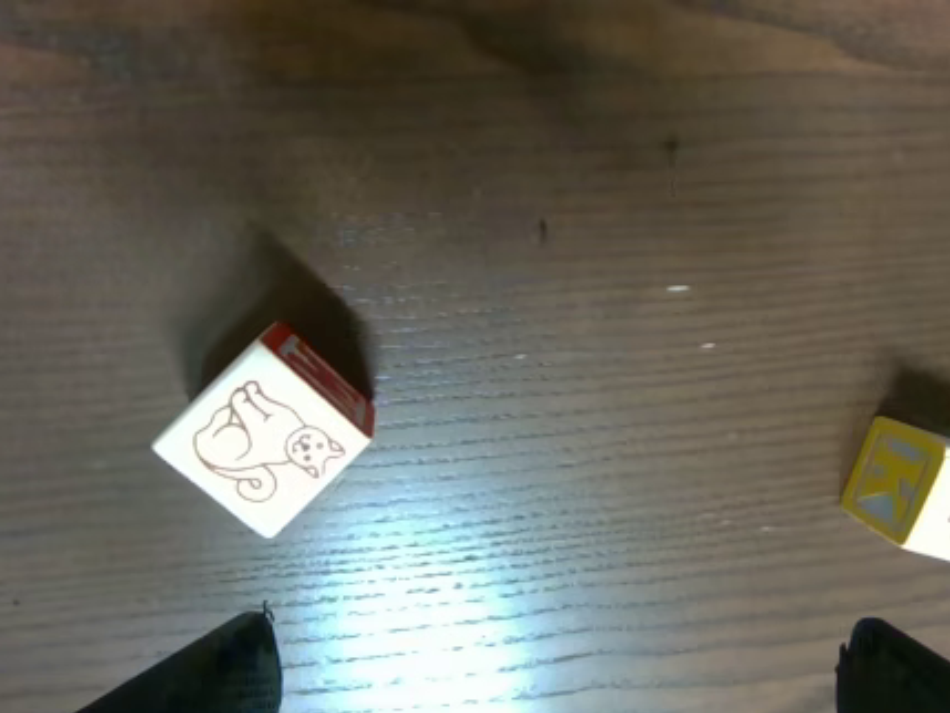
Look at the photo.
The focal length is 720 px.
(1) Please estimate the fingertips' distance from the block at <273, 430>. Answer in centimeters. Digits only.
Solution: 7.7
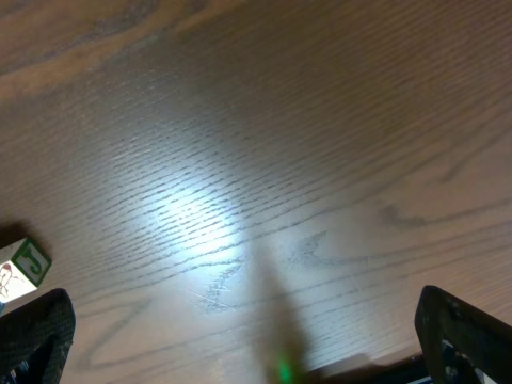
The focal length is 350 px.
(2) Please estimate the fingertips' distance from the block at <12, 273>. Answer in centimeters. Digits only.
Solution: 21.6
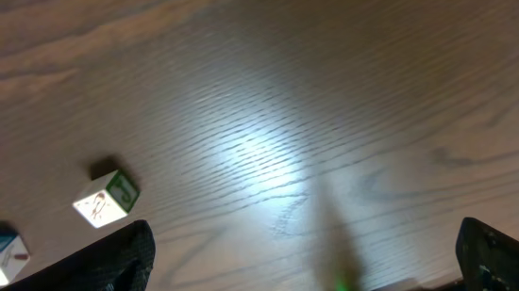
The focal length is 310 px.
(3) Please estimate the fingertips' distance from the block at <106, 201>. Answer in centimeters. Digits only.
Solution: 21.0
